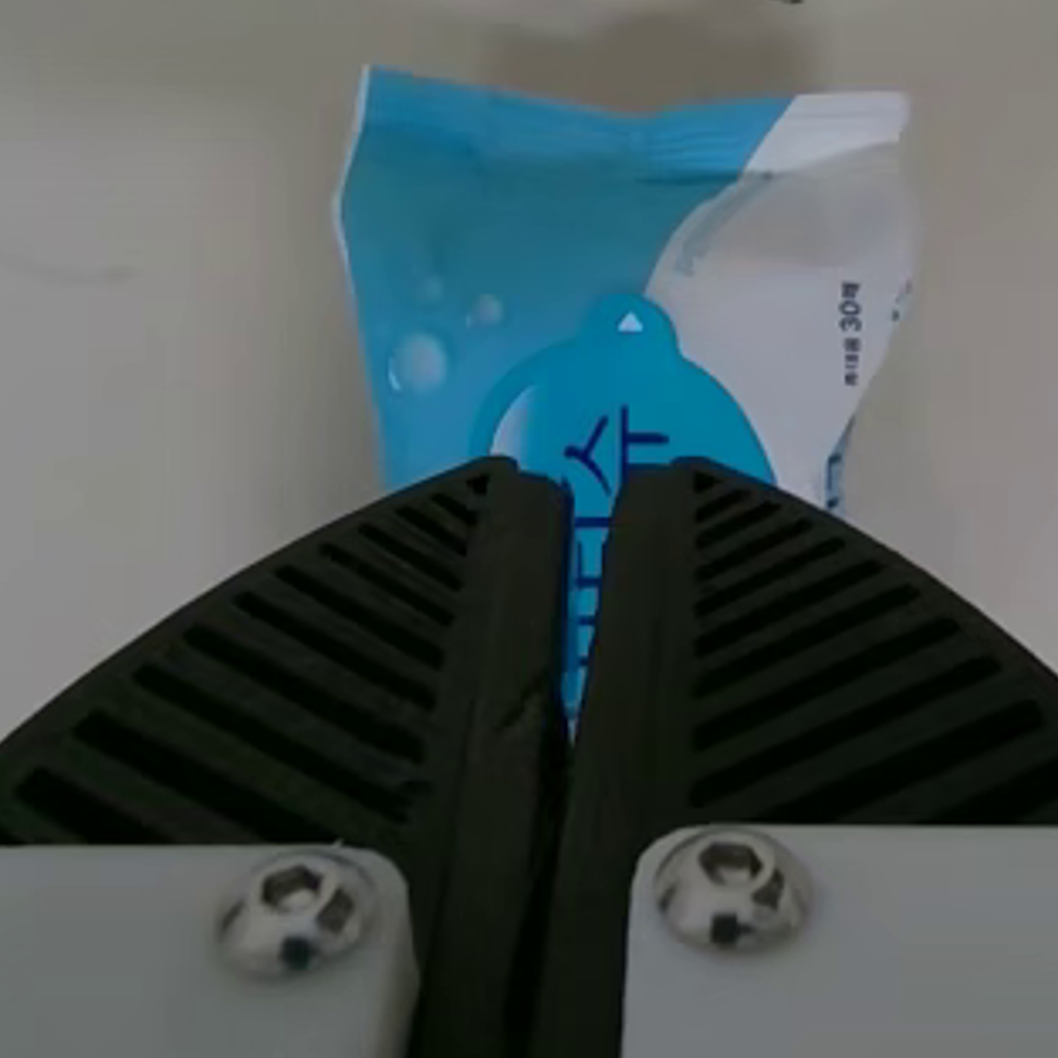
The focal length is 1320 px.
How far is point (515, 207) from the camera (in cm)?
17.9
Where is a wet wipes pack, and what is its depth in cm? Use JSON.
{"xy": [596, 299], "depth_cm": 16.9}
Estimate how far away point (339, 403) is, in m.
0.222
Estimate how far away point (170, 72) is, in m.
0.214
